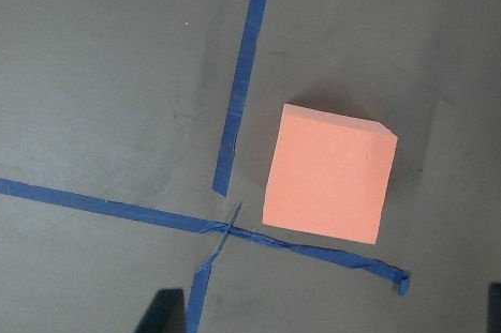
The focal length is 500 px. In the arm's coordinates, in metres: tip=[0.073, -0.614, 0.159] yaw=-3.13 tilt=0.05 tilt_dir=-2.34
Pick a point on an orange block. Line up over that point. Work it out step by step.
Orange block: pixel (330, 167)
Where the gripper would land: (314, 214)
Offset right in the image ≈ 0.009 m
Offset up in the image ≈ 0.025 m
Image right, in the arm's axes = (cos(yaw), sin(yaw)) = (cos(-3.13), sin(-3.13)) = (-1.000, -0.012)
Image up, in the arm's axes = (-sin(yaw), cos(yaw)) = (0.012, -1.000)
Move = offset right × image right + offset up × image up = 0.009 × (-1.000, -0.012) + 0.025 × (0.012, -1.000) = (-0.009, -0.025) m
Goal = tip + move = (0.073, -0.614) + (-0.009, -0.025) = (0.064, -0.639) m
Length of the move = √((-0.009)² + (-0.025)²) = 0.027 m
Lined up to begin with (within 0.02 m)? 0.027 ≥ 0.02, so no
